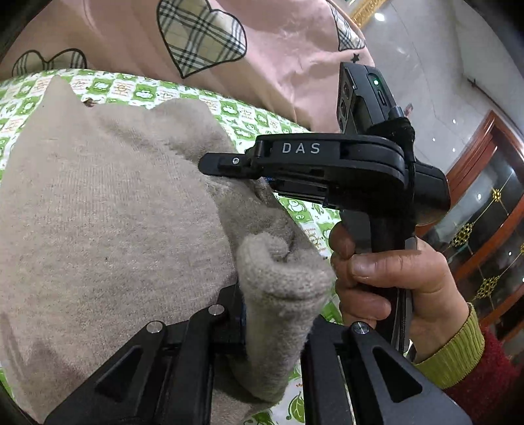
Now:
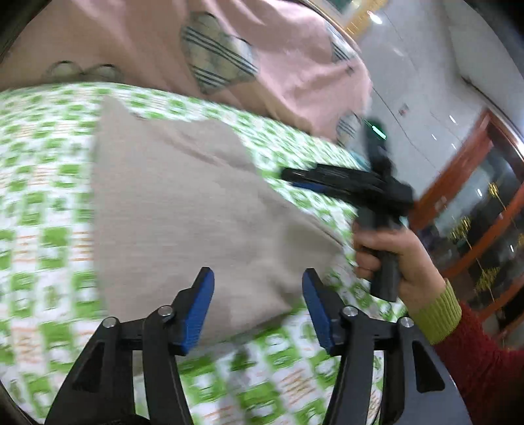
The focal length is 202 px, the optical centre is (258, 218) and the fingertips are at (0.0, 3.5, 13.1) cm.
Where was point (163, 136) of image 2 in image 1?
[107, 124]
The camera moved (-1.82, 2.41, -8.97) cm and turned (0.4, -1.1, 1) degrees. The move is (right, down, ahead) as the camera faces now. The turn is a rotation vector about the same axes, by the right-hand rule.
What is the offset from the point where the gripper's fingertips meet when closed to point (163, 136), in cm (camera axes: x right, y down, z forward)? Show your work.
Same point in image 1: (107, 124)
Lens distortion: too large to triangulate
Estimated depth: about 24.9 cm
Right of the camera: about -13.5 cm
Down from the camera: about -11.8 cm
From the fingertips = (right, down, depth) - fingertips = (-13.5, -11.8, 24.9) - (0.0, 3.5, 13.1) = (-13.5, -15.3, 11.8) cm
Would the fingertips close on that exact spot? no
